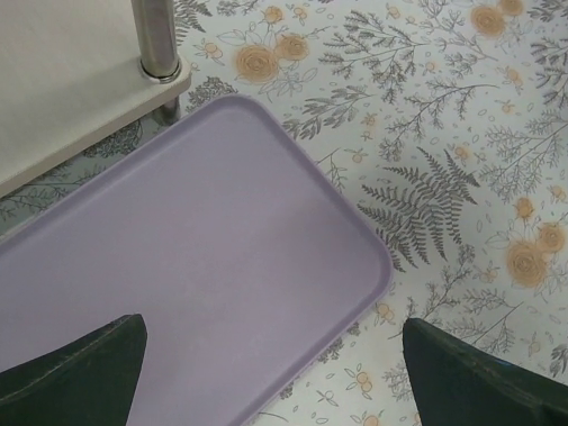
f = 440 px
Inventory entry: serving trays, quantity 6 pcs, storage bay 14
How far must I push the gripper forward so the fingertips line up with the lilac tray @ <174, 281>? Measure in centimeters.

13.6

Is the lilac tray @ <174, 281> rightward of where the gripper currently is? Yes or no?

no

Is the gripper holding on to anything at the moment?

No, nothing.

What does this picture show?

Two dark gripper fingers reach in over a pale purple tray on a surface printed with ferns and flowers, with part of a white shelf and a metal post at the upper left.

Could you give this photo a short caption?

An empty lilac tray rests on a floral-patterned surface beside a white shelf.

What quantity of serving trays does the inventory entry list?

6 pcs

